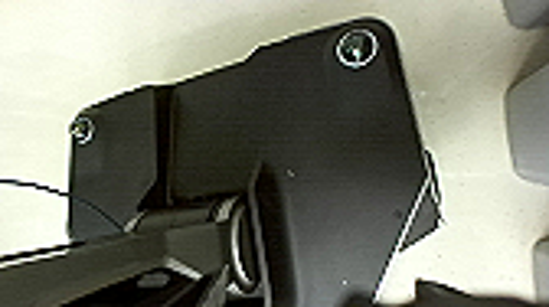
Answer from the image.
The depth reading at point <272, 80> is 45.4 cm.
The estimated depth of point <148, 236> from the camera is 30.2 cm.
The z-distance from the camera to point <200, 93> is 56.3 cm.
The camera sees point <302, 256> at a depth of 39.8 cm.
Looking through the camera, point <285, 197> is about 41.6 cm away.
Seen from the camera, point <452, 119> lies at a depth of 60.1 cm.
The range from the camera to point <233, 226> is 35.9 cm.
